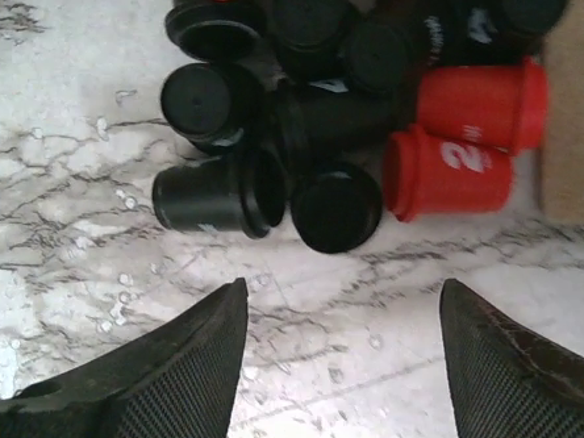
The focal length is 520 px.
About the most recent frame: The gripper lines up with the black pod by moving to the right.
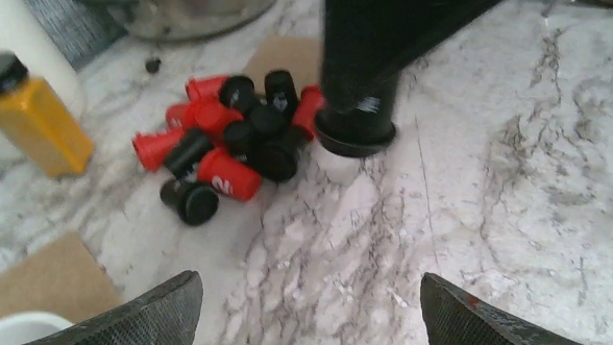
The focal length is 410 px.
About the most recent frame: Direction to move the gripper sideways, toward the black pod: left.
